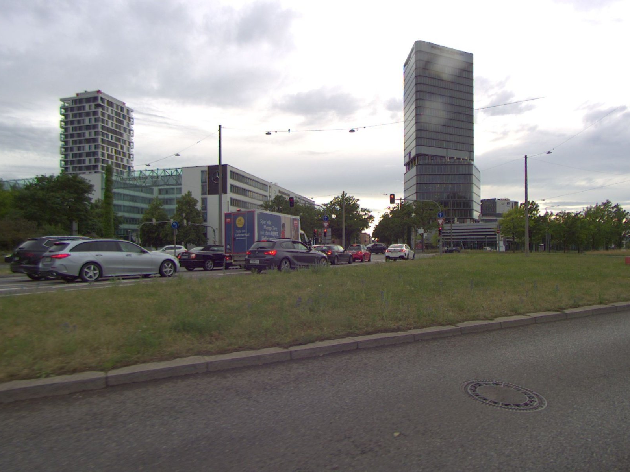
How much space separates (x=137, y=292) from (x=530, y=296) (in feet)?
26.9

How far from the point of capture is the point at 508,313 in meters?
7.05

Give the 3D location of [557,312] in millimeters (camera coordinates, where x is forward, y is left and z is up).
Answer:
(7587, -4696, -1425)

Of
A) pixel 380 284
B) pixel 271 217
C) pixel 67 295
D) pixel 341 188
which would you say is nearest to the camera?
pixel 67 295

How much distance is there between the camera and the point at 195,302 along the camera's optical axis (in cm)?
606

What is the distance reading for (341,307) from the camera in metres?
6.72

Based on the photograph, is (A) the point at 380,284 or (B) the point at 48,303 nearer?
(B) the point at 48,303

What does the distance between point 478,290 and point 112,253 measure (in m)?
11.7

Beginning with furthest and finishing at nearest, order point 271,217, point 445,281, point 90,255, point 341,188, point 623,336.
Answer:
point 341,188 → point 271,217 → point 90,255 → point 445,281 → point 623,336

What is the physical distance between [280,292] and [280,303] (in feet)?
1.50

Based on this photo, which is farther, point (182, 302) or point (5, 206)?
point (5, 206)

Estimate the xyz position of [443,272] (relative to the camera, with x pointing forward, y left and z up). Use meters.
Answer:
(12.27, -4.03, -1.11)

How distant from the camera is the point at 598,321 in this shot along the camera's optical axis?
706 centimetres

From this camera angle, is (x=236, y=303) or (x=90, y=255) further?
(x=90, y=255)

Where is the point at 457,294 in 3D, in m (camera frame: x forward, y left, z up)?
(8.45, -3.08, -1.21)

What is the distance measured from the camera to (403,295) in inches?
315

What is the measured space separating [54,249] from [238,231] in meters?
8.77

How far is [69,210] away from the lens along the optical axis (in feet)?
204

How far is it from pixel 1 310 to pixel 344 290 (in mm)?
5797

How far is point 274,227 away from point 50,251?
10.6 metres

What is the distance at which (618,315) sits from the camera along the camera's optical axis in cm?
769

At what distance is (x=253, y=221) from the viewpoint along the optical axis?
18993 millimetres

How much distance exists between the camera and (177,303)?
20.6ft
